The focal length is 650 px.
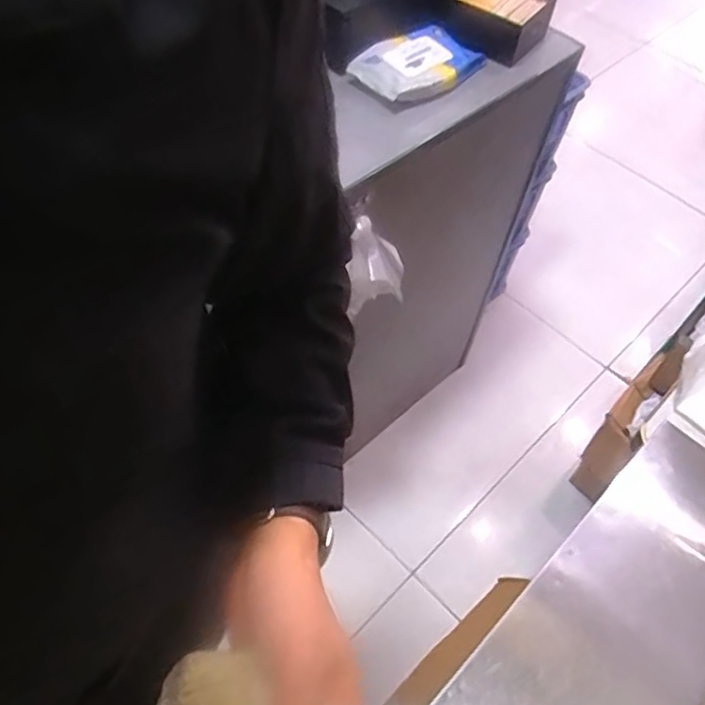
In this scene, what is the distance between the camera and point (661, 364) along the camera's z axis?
1.312 metres

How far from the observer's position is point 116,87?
0.667ft

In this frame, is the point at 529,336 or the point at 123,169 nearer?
the point at 123,169

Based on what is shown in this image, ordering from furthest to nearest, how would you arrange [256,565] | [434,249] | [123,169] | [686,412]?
[434,249], [686,412], [256,565], [123,169]

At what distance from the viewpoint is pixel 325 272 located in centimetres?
43.8

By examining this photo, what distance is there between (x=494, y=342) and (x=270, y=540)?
5.012ft

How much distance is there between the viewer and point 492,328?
6.026 ft

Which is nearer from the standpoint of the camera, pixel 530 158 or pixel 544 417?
pixel 530 158

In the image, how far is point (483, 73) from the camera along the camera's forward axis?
87.2 cm

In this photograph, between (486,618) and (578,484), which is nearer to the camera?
(486,618)

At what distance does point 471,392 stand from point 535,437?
0.230 m

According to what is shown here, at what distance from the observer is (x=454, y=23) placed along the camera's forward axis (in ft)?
2.880

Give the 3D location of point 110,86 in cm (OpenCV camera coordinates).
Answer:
(-7.5, -8.3, 20.2)

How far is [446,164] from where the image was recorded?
113.5cm

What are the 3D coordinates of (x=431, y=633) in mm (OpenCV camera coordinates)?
(161, 567, 1316)

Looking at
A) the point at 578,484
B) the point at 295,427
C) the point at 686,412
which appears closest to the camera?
the point at 295,427

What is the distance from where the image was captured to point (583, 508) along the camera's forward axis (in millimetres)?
1438

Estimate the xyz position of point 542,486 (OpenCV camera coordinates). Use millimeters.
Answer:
(439, 309, 1502)

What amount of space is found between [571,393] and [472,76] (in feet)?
3.352

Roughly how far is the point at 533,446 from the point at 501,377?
0.819 feet

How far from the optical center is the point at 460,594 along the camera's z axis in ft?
4.440

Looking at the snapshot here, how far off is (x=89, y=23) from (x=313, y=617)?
11.59 inches

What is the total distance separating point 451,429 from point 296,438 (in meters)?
1.353
